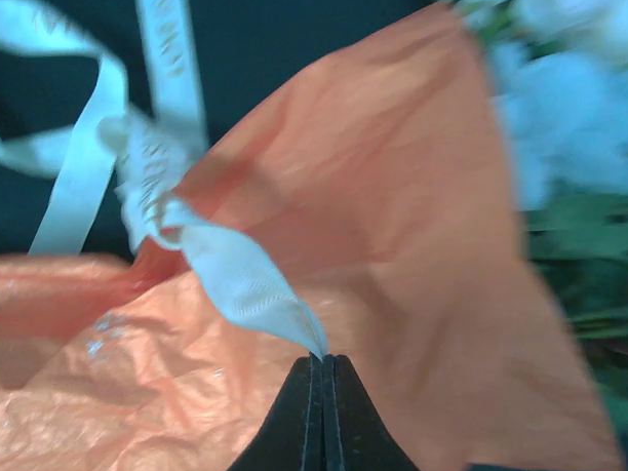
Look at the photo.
How much distance separates the camera from the surface at (338, 113)? I'd say 20.9 cm.
How much more remote from the camera is the surface at (184, 150) than the surface at (89, 401)? 3.4 cm behind.
So how far away from us is the surface at (383, 379) in this picture? 19.9 cm from the camera.
What's the camera's distance to the surface at (151, 144)? Roughly 20.8 cm from the viewpoint.
From the surface at (338, 113), how far is the surface at (383, 379)? It comes to 13.7 cm.
I'd like the distance from the camera to the surface at (120, 356). Its depth is about 18.7 cm.
How far into the scene is the surface at (56, 43), counting from the camera? It's 21.7 cm away.
